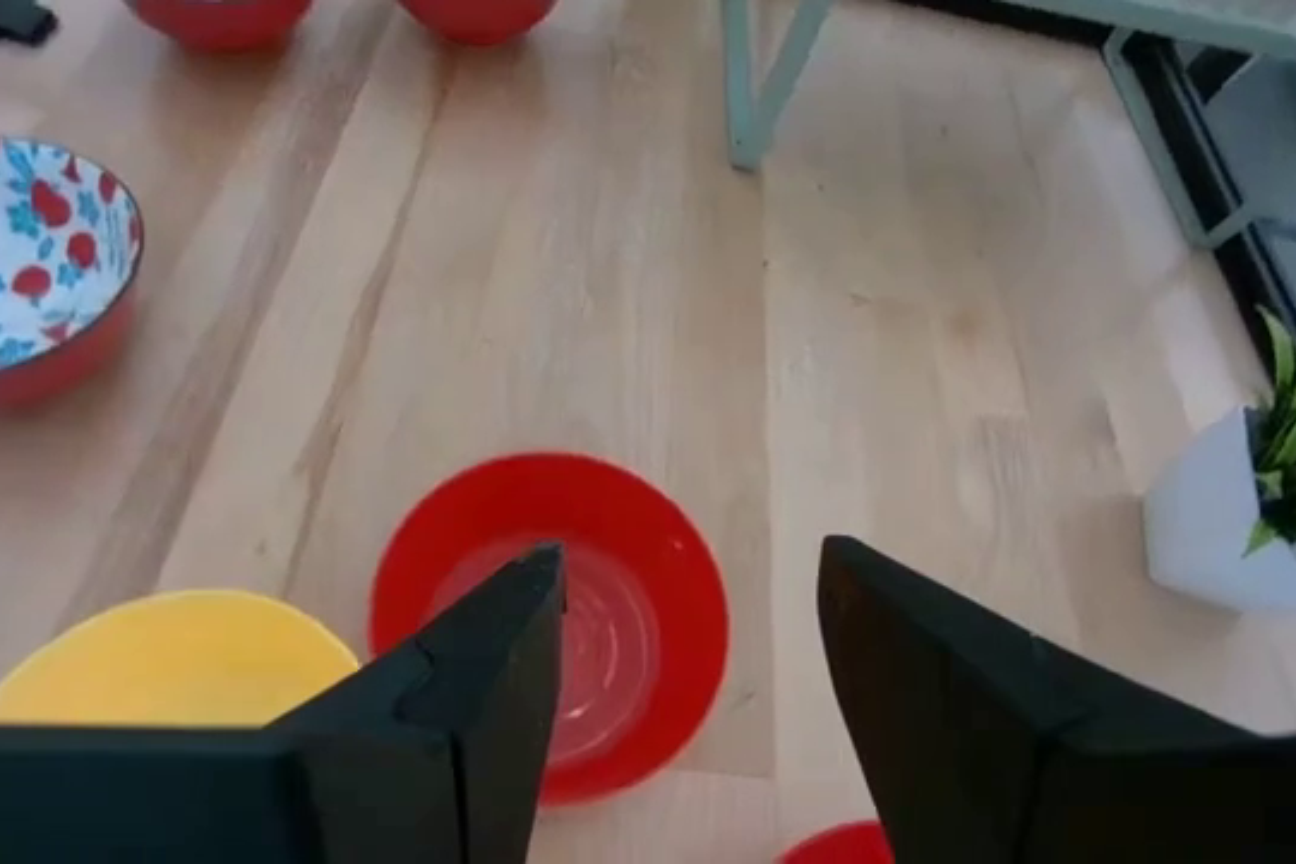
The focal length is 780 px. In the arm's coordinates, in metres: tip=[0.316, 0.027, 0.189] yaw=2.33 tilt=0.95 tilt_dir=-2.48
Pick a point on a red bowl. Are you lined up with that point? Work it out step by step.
Red bowl: pixel (646, 622)
Going straight down, the gripper lands at: (570, 776)
Error right in the picture ~ 0.030 m
Error up in the picture ~ 0.060 m
Picture right, in the arm's axes = (cos(yaw), sin(yaw)) = (cos(2.33), sin(2.33)) = (-0.688, 0.725)
Picture up, in the arm's axes = (-sin(yaw), cos(yaw)) = (-0.725, -0.688)
Move = error right * picture right + error up * picture up = 0.030 * (-0.688, 0.725) + 0.060 * (-0.725, -0.688) = (-0.064, -0.020) m
New position = tip + move = (0.316, 0.027) + (-0.064, -0.020) = (0.252, 0.007) m
Distance to move = sqrt((-0.064)**2 + (-0.020)**2) = 0.067 m
Lined up (within 0.02 m)? 0.067 >= 0.02, so no
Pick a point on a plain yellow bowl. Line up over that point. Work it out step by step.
Plain yellow bowl: pixel (193, 658)
Going straight down, the gripper lands at: (570, 776)
Error right in the picture ~ -0.124 m
Error up in the picture ~ 0.032 m
Picture right, in the arm's axes = (cos(yaw), sin(yaw)) = (cos(2.33), sin(2.33)) = (-0.688, 0.725)
Picture up, in the arm's axes = (-sin(yaw), cos(yaw)) = (-0.725, -0.688)
Move = error right * picture right + error up * picture up = -0.124 * (-0.688, 0.725) + 0.032 * (-0.725, -0.688) = (0.062, -0.112) m
New position = tip + move = (0.316, 0.027) + (0.062, -0.112) = (0.378, -0.085) m
Distance to move = sqrt(0.062**2 + (-0.112)**2) = 0.128 m
Lined up before moving (within 0.02 m)? 0.128 >= 0.02, so no
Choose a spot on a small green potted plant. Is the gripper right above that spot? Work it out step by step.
Small green potted plant: pixel (1261, 500)
Going straight down, the gripper lands at: (570, 776)
Error right in the picture ~ 0.261 m
Error up in the picture ~ 0.100 m
Picture right, in the arm's axes = (cos(yaw), sin(yaw)) = (cos(2.33), sin(2.33)) = (-0.688, 0.725)
Picture up, in the arm's axes = (-sin(yaw), cos(yaw)) = (-0.725, -0.688)
Move = error right * picture right + error up * picture up = 0.261 * (-0.688, 0.725) + 0.100 * (-0.725, -0.688) = (-0.252, 0.120) m
New position = tip + move = (0.316, 0.027) + (-0.252, 0.120) = (0.064, 0.147) m
Distance to move = sqrt((-0.252)**2 + 0.120**2) = 0.279 m
Lined up (within 0.02 m)? 0.279 >= 0.02, so no
